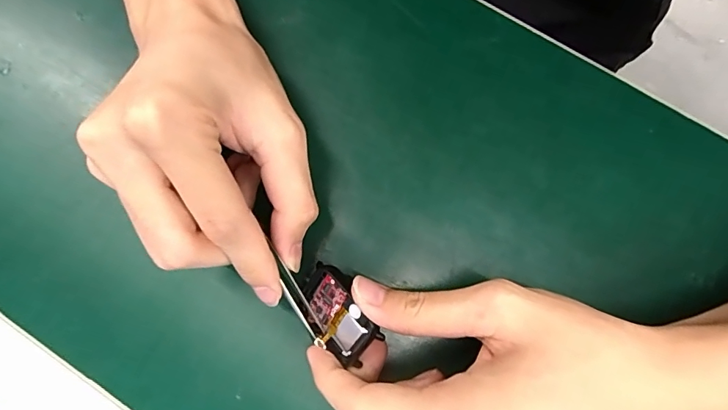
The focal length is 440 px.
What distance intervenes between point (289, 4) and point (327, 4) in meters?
0.02

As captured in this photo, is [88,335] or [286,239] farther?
[88,335]

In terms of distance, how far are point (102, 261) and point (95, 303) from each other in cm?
2.3

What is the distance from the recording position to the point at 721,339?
173mm

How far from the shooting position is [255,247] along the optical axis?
190 mm

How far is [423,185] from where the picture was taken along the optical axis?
0.25 m

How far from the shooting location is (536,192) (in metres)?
0.25

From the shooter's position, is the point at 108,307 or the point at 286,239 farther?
the point at 108,307

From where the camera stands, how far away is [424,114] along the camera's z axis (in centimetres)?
25.4

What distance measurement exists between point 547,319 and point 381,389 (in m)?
0.07

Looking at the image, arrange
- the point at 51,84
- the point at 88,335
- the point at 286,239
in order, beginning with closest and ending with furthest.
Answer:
the point at 286,239
the point at 88,335
the point at 51,84

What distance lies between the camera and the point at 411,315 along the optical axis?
0.19 meters

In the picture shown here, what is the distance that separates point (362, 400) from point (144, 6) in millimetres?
214

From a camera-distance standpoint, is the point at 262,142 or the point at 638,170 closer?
the point at 262,142

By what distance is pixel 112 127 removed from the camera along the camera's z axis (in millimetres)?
165

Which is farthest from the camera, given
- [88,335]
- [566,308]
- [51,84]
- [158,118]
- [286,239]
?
[51,84]

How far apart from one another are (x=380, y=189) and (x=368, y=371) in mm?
97

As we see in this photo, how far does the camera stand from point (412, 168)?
0.25 m

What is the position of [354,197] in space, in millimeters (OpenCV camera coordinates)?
(-5, -4, 248)

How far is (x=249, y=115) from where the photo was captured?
0.633 feet

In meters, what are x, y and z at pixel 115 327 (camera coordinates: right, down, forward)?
(-0.132, 0.065, 0.233)

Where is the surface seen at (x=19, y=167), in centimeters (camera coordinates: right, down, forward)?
(-19.6, -2.1, 24.9)

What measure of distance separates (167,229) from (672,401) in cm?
20.8
